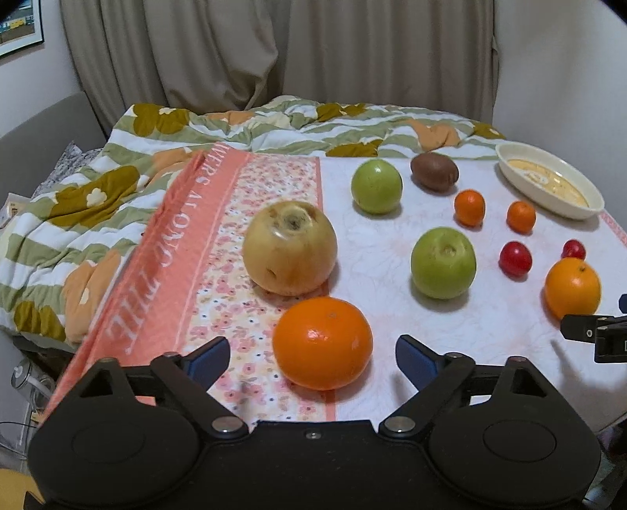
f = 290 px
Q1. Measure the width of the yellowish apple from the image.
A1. 6.9cm.

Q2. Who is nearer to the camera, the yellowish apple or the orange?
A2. The orange.

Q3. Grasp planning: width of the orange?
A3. 5.7cm.

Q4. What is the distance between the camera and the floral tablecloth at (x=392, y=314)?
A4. 20.9cm.

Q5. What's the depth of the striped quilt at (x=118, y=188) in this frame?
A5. 73.9cm.

